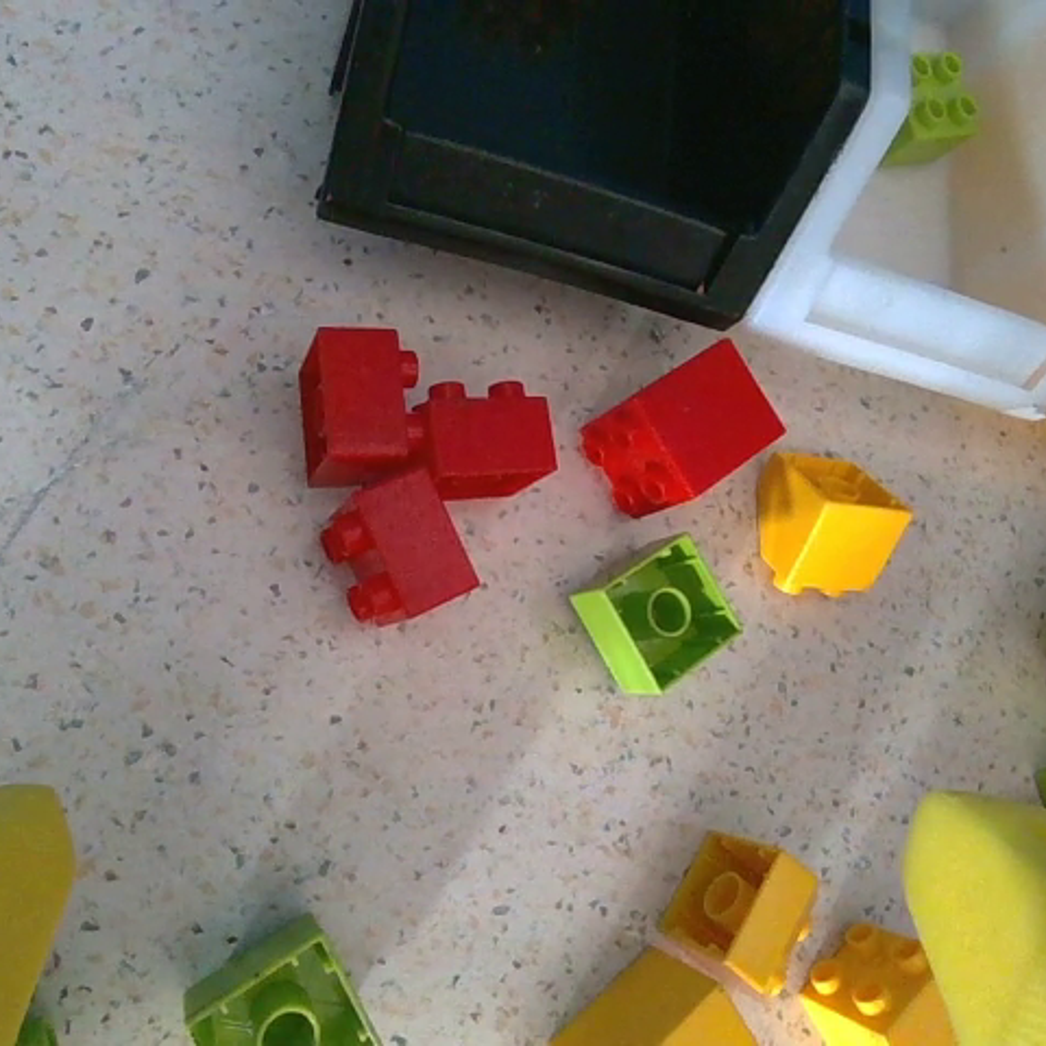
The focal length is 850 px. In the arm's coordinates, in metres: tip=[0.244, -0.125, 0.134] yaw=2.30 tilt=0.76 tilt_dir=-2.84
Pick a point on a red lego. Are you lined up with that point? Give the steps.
Red lego: at (702, 419)
Where the gripper would land if lowered straight down: (300, 760)
Gap right in the image ≈ 0.097 m
Gap up in the image ≈ 0.088 m
Image right, in the arm's axes = (cos(yaw), sin(yaw)) = (cos(2.30), sin(2.30)) = (-0.666, 0.746)
Image up, in the arm's axes = (-sin(yaw), cos(yaw)) = (-0.746, -0.666)
Move = gap right × image right + gap up × image up = 0.097 × (-0.666, 0.746) + 0.088 × (-0.746, -0.666) = (-0.130, 0.014) m
New position = tip + move = (0.244, -0.125) + (-0.130, 0.014) = (0.114, -0.111) m
Length of the move = √((-0.130)² + 0.014²) = 0.131 m
Lined up (within 0.02 m)? 0.131 ≥ 0.02, so no
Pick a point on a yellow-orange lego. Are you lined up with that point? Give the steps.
Yellow-orange lego: at (833, 524)
Where the gripper would land if lowered straight down: (300, 760)
Gap right in the image ≈ 0.142 m
Gap up in the image ≈ 0.063 m
Image right, in the arm's axes = (cos(yaw), sin(yaw)) = (cos(2.30), sin(2.30)) = (-0.666, 0.746)
Image up, in the arm's axes = (-sin(yaw), cos(yaw)) = (-0.746, -0.666)
Move = gap right × image right + gap up × image up = 0.142 × (-0.666, 0.746) + 0.063 × (-0.746, -0.666) = (-0.142, 0.064) m
New position = tip + move = (0.244, -0.125) + (-0.142, 0.064) = (0.102, -0.061) m
Length of the move = √((-0.142)² + 0.064²) = 0.156 m
Lined up (within 0.02 m)? 0.156 ≥ 0.02, so no
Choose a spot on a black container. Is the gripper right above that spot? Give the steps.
Black container: at (635, 151)
Where the gripper would land if lowered straight down: (300, 760)
Gap right in the image ≈ 0.096 m
Gap up in the image ≈ 0.185 m
Image right, in the arm's axes = (cos(yaw), sin(yaw)) = (cos(2.30), sin(2.30)) = (-0.666, 0.746)
Image up, in the arm's axes = (-sin(yaw), cos(yaw)) = (-0.746, -0.666)
Move = gap right × image right + gap up × image up = 0.096 × (-0.666, 0.746) + 0.185 × (-0.746, -0.666) = (-0.202, -0.052) m
New position = tip + move = (0.244, -0.125) + (-0.202, -0.052) = (0.042, -0.177) m
Length of the move = √((-0.202)² + (-0.052)²) = 0.209 m
Lined up (within 0.02 m)? 0.209 ≥ 0.02, so no
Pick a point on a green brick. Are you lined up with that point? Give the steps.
Green brick: at (659, 619)
Where the gripper would land if lowered straight down: (300, 760)
Gap right in the image ≈ 0.092 m
Gap up in the image ≈ 0.036 m
Image right, in the arm's axes = (cos(yaw), sin(yaw)) = (cos(2.30), sin(2.30)) = (-0.666, 0.746)
Image up, in the arm's axes = (-sin(yaw), cos(yaw)) = (-0.746, -0.666)
Move = gap right × image right + gap up × image up = 0.092 × (-0.666, 0.746) + 0.036 × (-0.746, -0.666) = (-0.088, 0.045) m
New position = tip + move = (0.244, -0.125) + (-0.088, 0.045) = (0.156, -0.080) m
Length of the move = √((-0.088)² + 0.045²) = 0.099 m
Lined up (within 0.02 m)? 0.099 ≥ 0.02, so no
